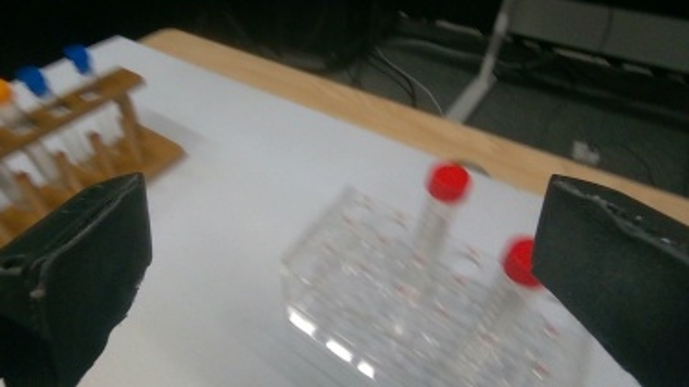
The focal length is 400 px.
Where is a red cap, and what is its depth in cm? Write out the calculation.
Position in the image: (449, 178)
Edges: (431, 175), (465, 189)
Size in pixels = sqrt((465 - 431)**2 + (189 - 175)**2) = 37 px
True size ~ 1.8 cm
Depth = focal length * true size / size in pixels = 400 * 1.8 / 37 = 19.5 cm
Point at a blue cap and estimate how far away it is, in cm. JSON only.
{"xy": [76, 52], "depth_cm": 32.6}
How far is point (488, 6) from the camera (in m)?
1.920
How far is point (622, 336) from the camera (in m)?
0.067
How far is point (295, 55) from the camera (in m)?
1.686
